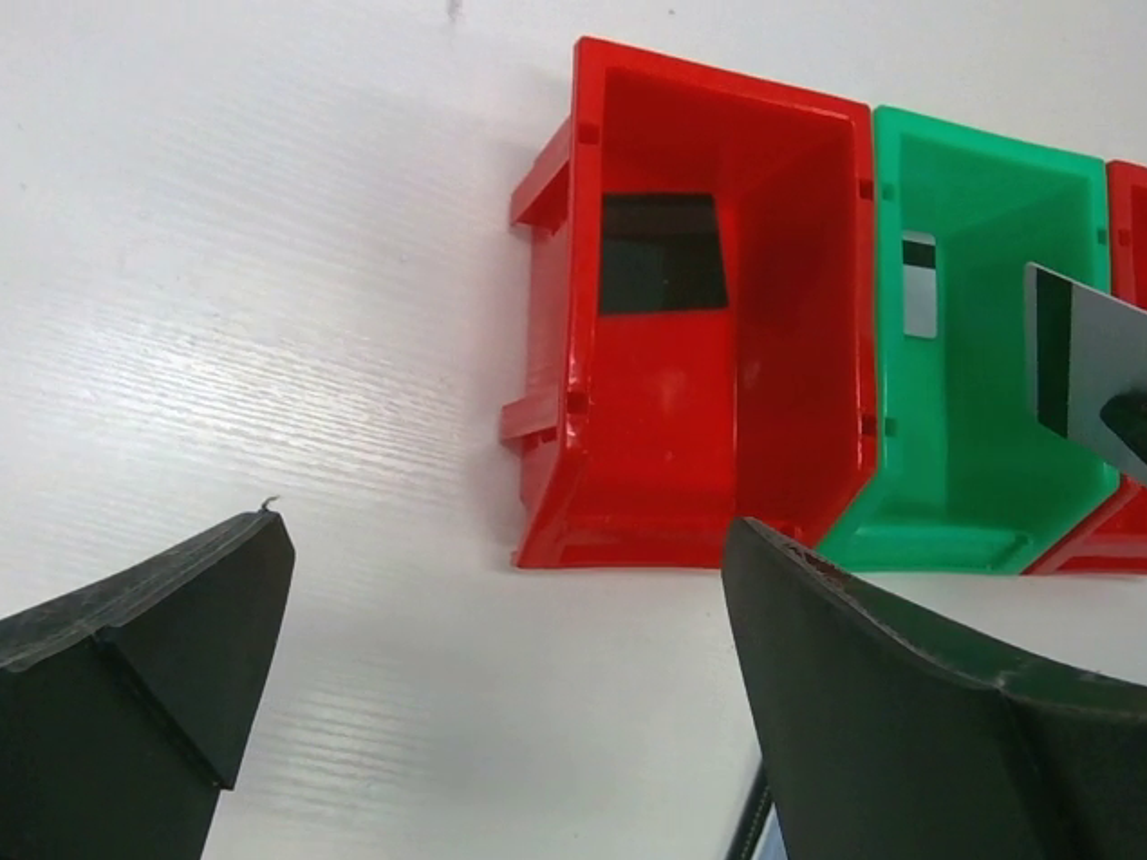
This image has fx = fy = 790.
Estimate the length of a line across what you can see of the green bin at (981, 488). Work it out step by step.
Real span ≈ 18.2 cm
Edges: (961, 570), (1015, 142)
Span in the image = √((1015 - 961)² + (570 - 142)²) = 431 px
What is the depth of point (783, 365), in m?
0.33
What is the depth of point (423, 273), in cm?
31.5
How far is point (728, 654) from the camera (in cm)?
34.5
